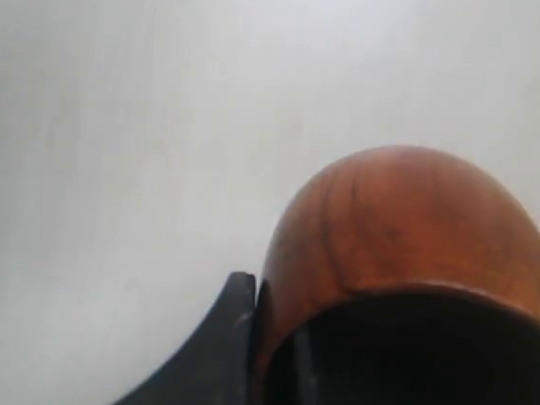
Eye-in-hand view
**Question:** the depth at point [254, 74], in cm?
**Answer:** 23.0 centimeters

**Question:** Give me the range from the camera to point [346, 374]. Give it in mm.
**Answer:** 75 millimeters

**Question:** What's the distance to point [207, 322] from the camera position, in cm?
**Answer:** 9.3 centimeters

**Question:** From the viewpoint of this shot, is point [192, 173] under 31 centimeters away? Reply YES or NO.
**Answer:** YES

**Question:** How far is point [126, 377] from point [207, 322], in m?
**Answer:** 0.166 meters

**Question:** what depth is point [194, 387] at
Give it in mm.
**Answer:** 70 millimeters

